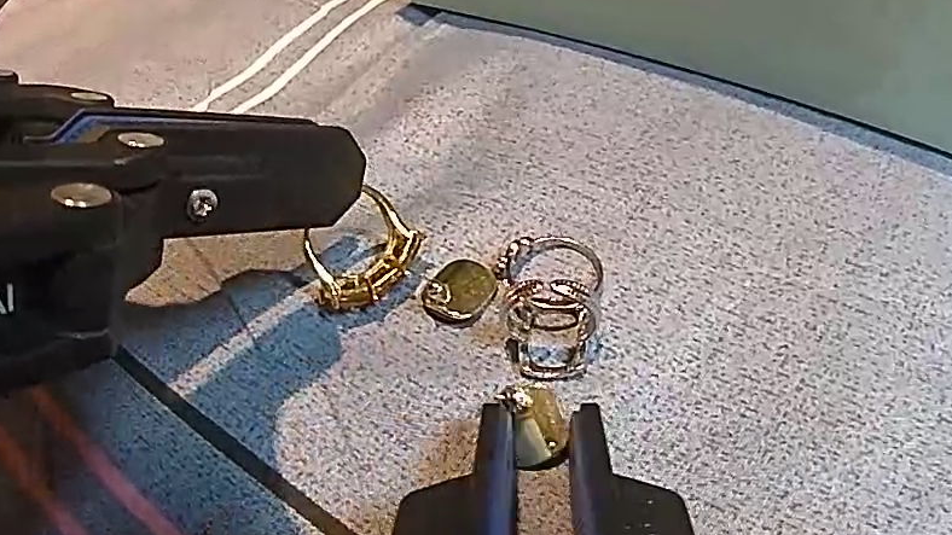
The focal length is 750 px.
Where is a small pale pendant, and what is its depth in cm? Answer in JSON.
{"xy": [535, 426], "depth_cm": 12.5}
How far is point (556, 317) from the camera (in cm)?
14.3
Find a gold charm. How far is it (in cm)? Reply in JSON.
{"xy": [456, 289], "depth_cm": 14.9}
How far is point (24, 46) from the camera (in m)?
0.255
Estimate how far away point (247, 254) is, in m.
0.162
